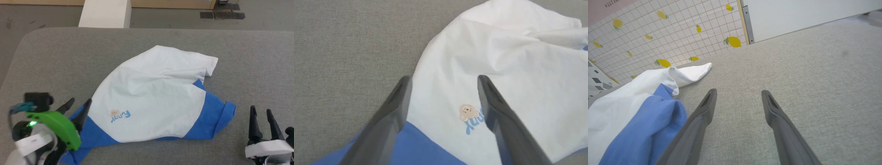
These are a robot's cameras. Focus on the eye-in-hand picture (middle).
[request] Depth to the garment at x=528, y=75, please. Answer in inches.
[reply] I'd estimate 9.4 inches.
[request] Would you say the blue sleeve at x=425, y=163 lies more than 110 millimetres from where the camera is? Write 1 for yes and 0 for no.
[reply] 1
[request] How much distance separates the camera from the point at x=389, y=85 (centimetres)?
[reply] It's roughly 20.9 centimetres from the lens.
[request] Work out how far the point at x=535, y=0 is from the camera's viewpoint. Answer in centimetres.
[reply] The camera is 36.4 centimetres from the point at x=535, y=0.
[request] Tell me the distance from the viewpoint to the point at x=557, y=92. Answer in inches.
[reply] Looks like 9.2 inches.
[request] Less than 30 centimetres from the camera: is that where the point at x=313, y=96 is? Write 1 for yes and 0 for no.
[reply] 1
